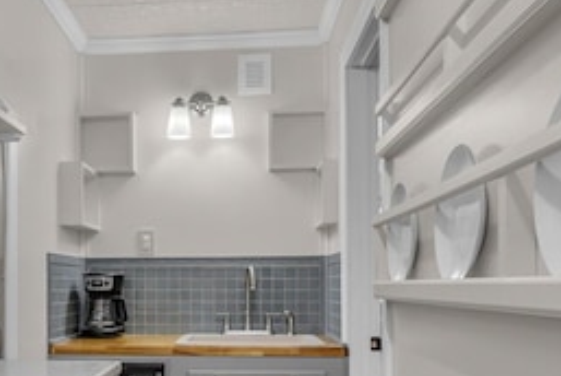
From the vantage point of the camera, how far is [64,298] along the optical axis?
313 centimetres

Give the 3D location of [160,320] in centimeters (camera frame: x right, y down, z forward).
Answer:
(-64, 71, 364)

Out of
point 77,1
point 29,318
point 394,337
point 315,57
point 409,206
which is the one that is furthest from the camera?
point 315,57

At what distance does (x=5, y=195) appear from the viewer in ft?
7.89

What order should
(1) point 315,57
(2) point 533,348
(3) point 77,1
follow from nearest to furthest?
(2) point 533,348 < (3) point 77,1 < (1) point 315,57

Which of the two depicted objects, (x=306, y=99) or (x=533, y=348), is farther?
(x=306, y=99)

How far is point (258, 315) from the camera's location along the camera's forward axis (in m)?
3.67

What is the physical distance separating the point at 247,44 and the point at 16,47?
1.47 meters

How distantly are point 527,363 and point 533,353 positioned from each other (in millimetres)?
26

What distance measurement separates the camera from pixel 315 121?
373cm

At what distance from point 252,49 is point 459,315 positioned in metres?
2.74

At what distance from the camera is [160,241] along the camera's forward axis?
3.69 m

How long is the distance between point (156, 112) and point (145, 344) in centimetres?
135

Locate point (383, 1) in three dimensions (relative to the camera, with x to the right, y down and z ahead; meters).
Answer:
(0.23, -0.45, 1.88)

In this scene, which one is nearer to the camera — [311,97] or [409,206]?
[409,206]

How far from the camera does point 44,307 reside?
9.28 ft

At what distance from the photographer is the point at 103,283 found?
341 centimetres

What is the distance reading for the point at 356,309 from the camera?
2.94 m

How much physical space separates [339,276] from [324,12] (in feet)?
4.35

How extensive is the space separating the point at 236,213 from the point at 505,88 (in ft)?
8.68

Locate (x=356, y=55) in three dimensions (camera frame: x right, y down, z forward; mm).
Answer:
(275, -508, 2987)

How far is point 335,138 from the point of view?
340cm

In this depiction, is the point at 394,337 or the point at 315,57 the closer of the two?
the point at 394,337
